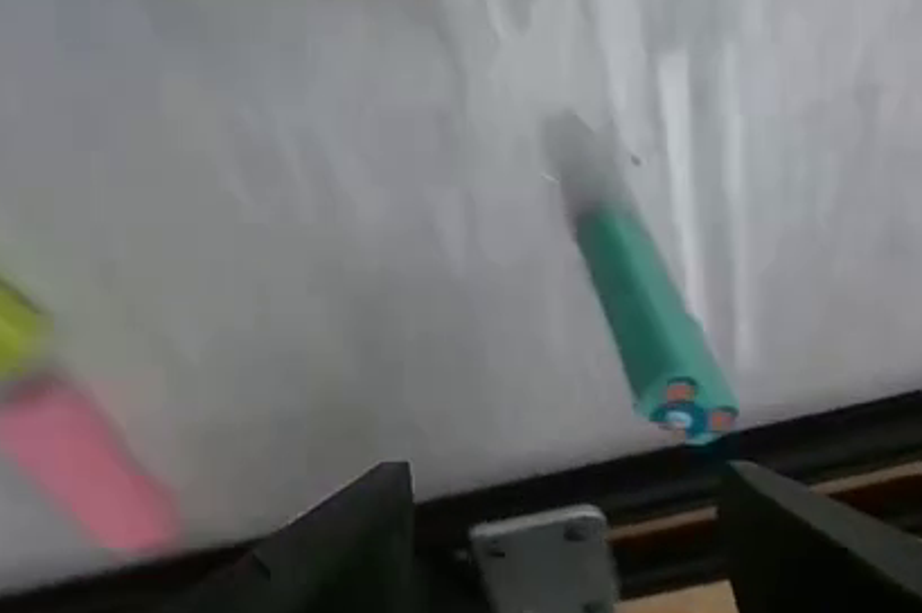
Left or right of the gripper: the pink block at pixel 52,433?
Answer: Left.
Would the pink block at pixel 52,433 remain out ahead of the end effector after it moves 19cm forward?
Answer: No.
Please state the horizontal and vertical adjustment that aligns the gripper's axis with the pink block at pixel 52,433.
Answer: Left: 15.0cm; down: 4.5cm.
